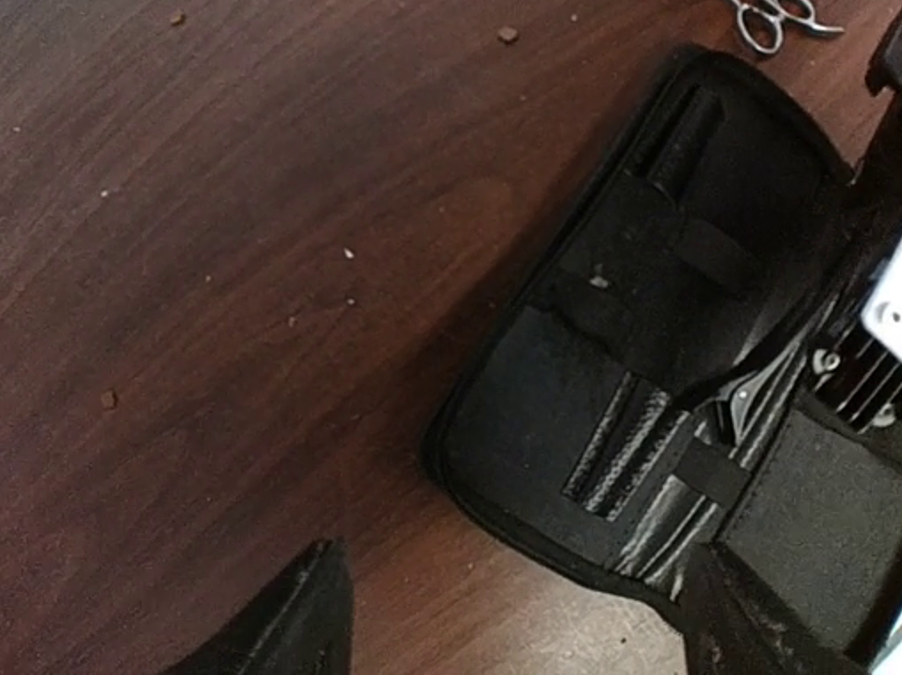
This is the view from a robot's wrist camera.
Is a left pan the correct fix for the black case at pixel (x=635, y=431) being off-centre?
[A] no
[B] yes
[A] no
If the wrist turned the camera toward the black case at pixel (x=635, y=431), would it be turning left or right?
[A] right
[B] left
[A] right
